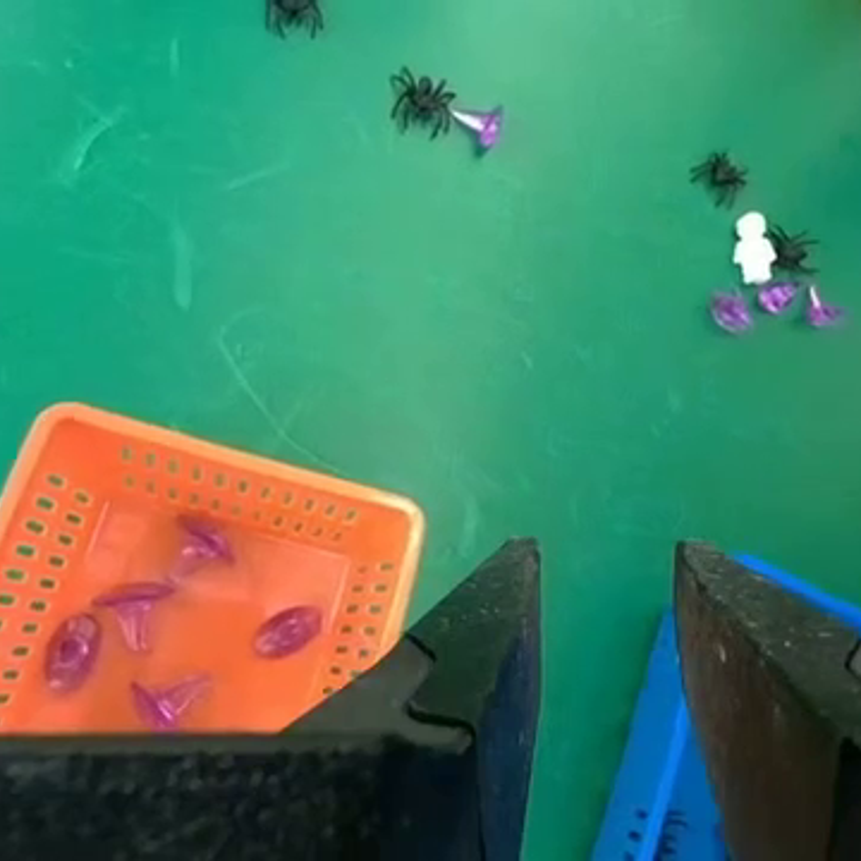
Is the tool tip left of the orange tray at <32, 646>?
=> no
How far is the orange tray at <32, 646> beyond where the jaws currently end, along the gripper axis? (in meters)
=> The gripper's remaining advance to be level with the orange tray at <32, 646> is 0.100 meters.
